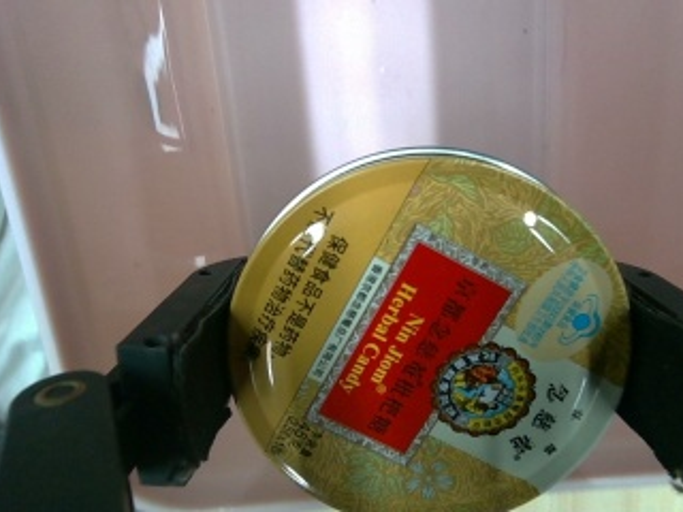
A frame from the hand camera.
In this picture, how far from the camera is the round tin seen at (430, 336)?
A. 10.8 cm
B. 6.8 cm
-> B
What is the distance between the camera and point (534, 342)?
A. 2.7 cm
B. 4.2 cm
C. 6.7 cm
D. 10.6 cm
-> C
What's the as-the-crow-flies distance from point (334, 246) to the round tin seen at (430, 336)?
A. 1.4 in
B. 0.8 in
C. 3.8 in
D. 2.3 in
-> B
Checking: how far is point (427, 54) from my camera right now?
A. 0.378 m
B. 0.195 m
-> B
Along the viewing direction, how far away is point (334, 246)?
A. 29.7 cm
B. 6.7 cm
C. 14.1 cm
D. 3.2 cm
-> B
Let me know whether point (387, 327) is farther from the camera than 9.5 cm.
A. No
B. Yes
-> A
